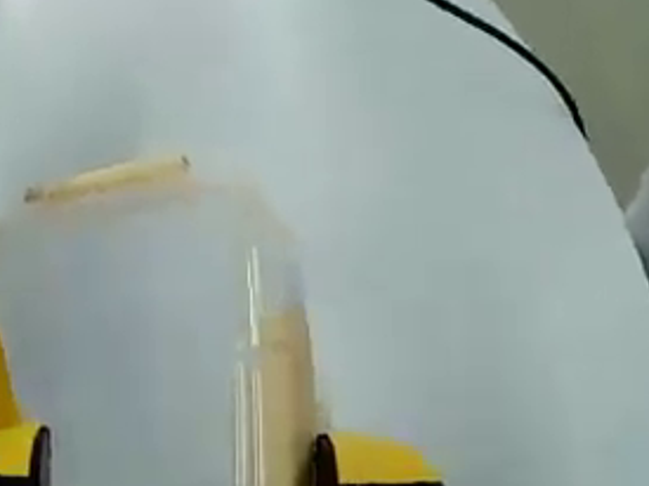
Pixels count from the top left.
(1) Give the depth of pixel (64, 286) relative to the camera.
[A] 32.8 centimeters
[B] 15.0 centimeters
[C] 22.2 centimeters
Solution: C
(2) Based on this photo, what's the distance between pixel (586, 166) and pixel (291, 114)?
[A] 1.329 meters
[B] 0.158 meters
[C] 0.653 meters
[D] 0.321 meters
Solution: B
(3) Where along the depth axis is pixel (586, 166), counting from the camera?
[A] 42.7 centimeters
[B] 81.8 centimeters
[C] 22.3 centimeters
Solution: C
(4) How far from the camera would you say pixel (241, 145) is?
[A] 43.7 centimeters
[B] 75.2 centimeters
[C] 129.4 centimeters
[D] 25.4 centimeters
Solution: D
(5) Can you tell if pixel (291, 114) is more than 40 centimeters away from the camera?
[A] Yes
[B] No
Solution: B
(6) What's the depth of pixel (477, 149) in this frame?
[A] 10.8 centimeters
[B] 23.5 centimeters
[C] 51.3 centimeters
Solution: B
